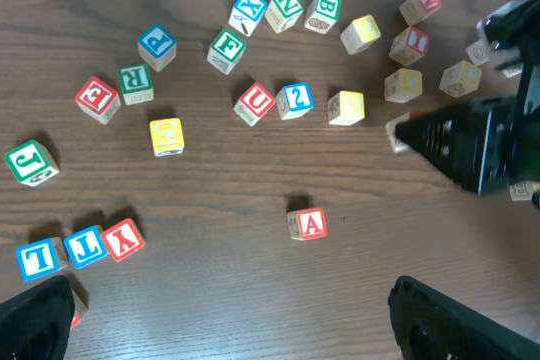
Suppose the image were accidentally flipped horizontally. Would the yellow cube at (167,134) then show up to the right or left of the yellow block at (364,24)?
right
If a robot mixed up left and right and fetched what it thought was the right one of the yellow block at (364,24) and the yellow cube at (167,134) in this image, which would it bring, the yellow block at (364,24) or the yellow cube at (167,134)?
the yellow cube
